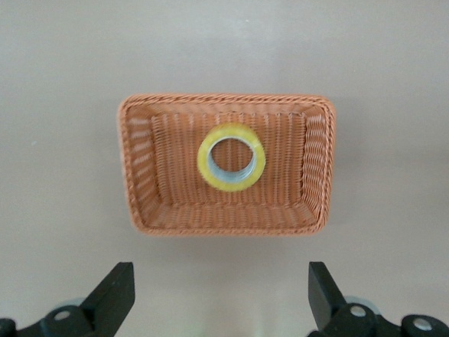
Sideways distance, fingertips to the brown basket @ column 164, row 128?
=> 125 mm to the left, approximately.
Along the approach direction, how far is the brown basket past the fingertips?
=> 369 mm forward.
